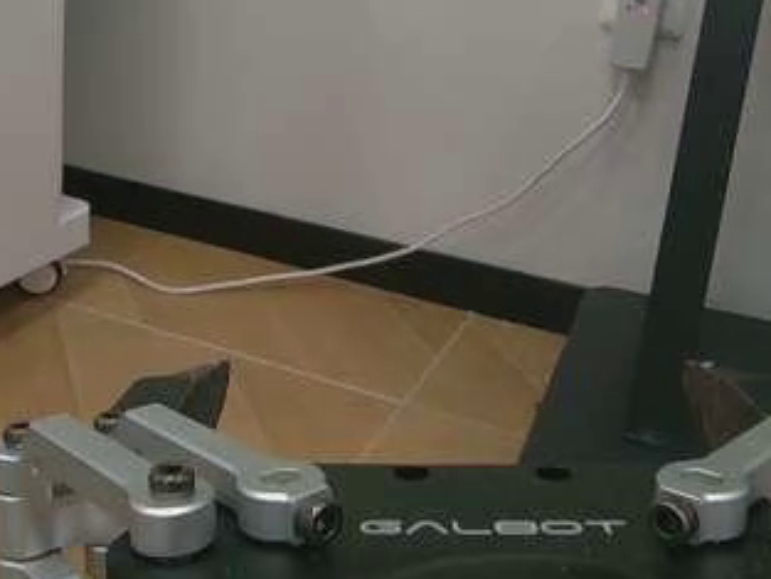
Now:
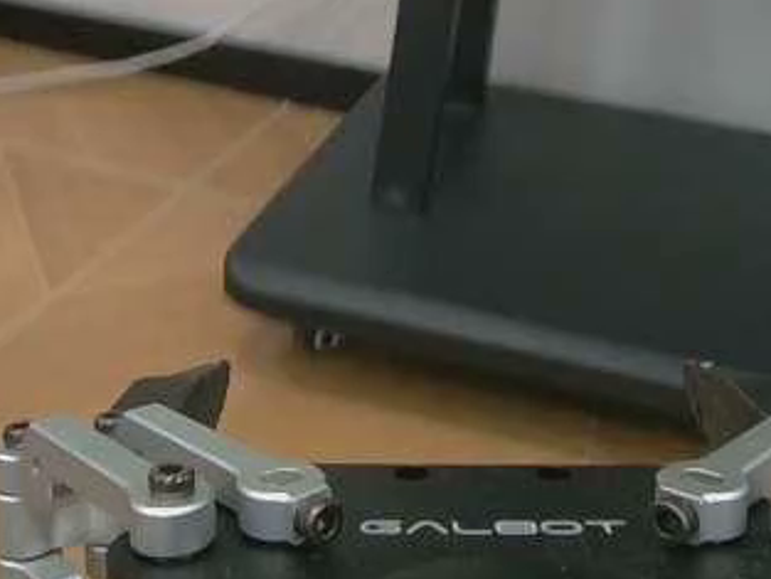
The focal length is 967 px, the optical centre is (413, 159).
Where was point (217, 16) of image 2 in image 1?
[419, 228]
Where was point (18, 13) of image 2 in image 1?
[217, 213]
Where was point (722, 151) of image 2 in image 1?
out of view
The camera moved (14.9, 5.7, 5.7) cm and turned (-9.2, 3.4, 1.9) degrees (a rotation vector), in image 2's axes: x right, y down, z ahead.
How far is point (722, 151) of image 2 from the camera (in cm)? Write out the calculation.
Same point in image 1: out of view, so can't triangulate
Depth ≈ 84.7 cm
